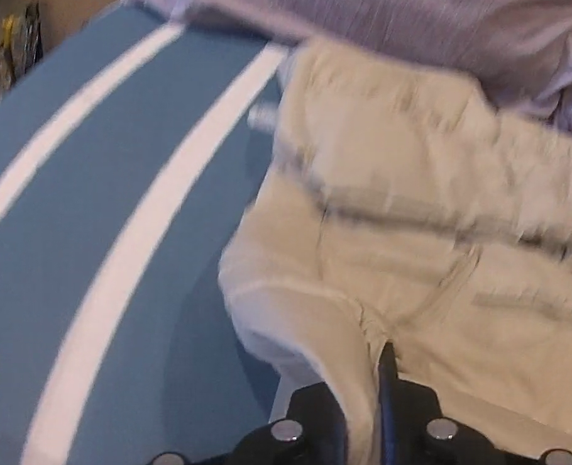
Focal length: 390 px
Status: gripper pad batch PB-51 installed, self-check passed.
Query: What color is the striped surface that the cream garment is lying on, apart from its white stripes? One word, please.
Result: Blue
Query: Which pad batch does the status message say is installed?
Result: PB-51
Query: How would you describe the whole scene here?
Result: A crumpled, cream-colored piece of fabric with visible seams lies over a blue surface with curving white stripes. Dark gripper fingers pinch a fold of it near the bottom, and a pale purplish cloth is bunched along the top.
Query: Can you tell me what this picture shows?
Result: A black gripper is holding a fold of cream-colored fabric that lies on a blue surface with white stripes.
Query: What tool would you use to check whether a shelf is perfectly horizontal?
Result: A spirit level
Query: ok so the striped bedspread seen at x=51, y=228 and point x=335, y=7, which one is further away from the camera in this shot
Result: point x=335, y=7
